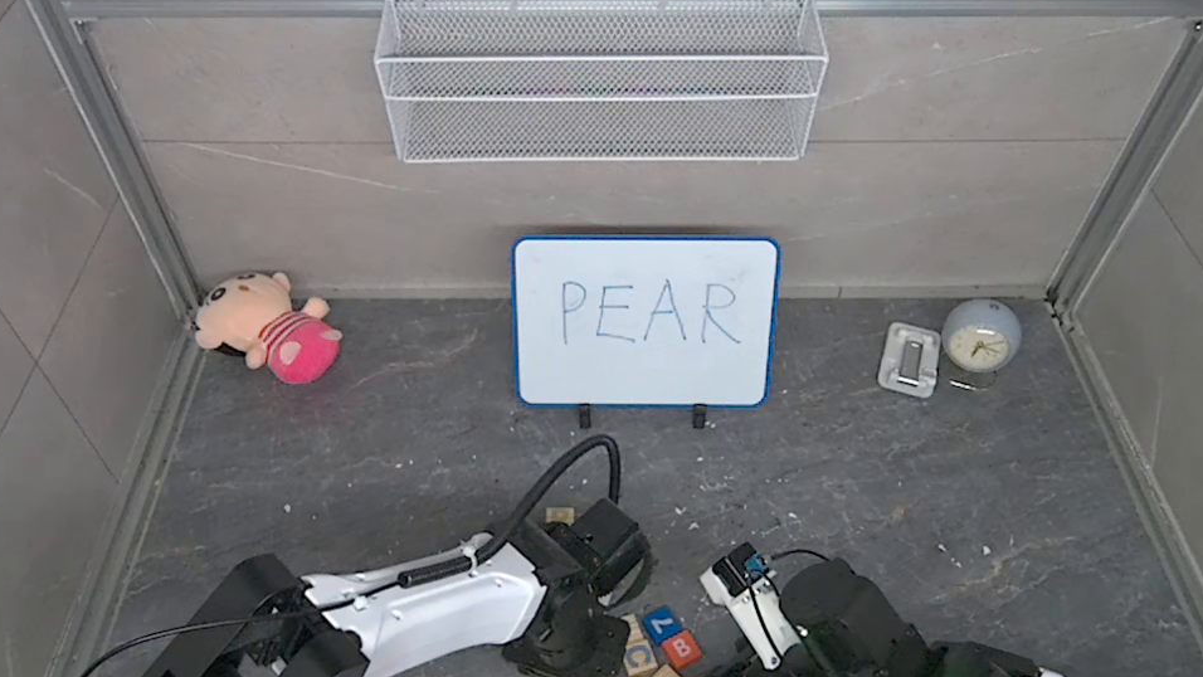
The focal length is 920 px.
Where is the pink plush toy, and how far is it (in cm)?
(258, 316), 112.1 cm
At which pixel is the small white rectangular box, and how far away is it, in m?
(907, 361), 1.144 m
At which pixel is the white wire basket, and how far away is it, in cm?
(735, 82), 90.4 cm
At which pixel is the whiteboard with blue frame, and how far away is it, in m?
(658, 320), 1.048 m
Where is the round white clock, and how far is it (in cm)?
(982, 335), 109.5 cm
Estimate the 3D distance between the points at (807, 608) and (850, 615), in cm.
3.5
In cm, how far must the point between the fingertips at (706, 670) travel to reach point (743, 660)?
9.8
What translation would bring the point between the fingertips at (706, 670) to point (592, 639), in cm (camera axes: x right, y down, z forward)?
-10.2, -3.3, -2.3
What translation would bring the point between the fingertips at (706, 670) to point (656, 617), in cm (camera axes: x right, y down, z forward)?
-3.6, -1.5, 12.0
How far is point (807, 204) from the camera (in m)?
1.168
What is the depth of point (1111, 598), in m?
0.961
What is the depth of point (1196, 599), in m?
1.014
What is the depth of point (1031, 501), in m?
1.038
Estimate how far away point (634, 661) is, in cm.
90.3
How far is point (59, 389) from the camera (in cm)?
97.0
